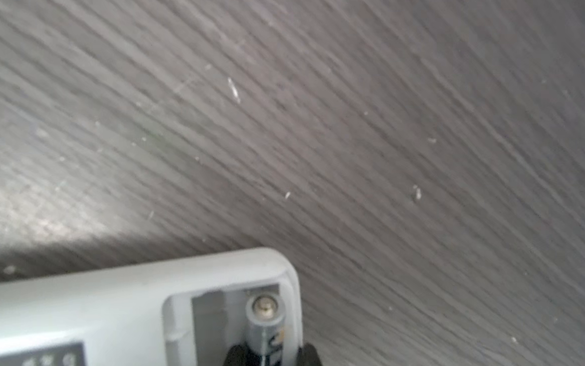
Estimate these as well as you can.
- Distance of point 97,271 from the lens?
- 87 millimetres
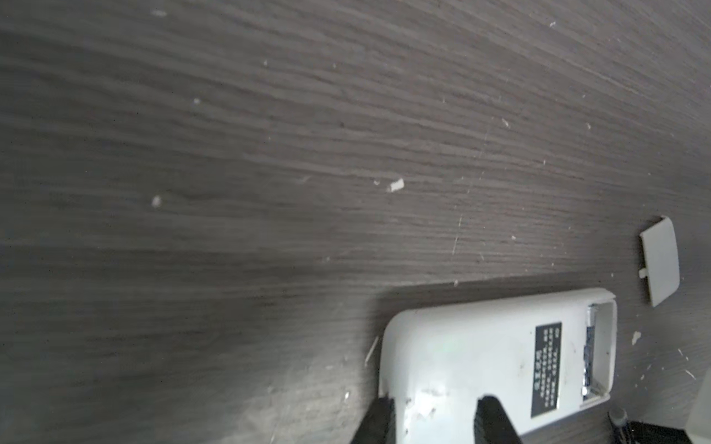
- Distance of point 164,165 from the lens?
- 112 millimetres
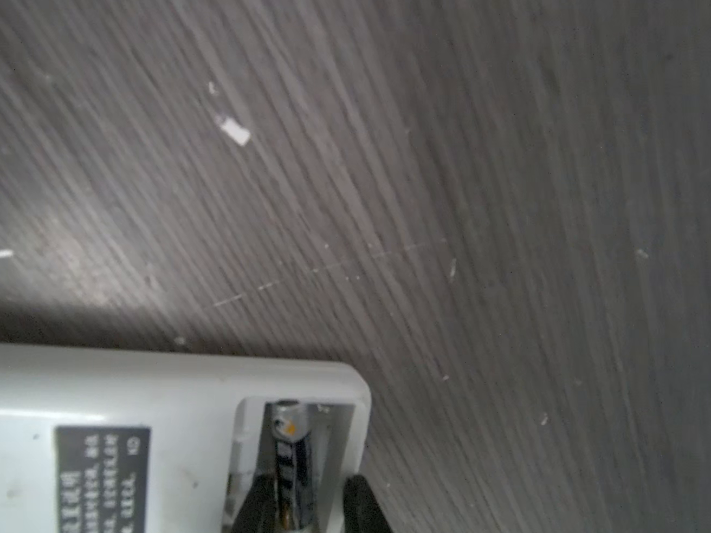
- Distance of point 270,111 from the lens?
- 77 millimetres
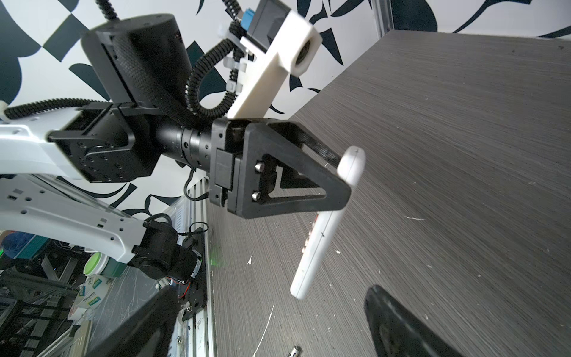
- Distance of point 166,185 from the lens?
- 684 millimetres
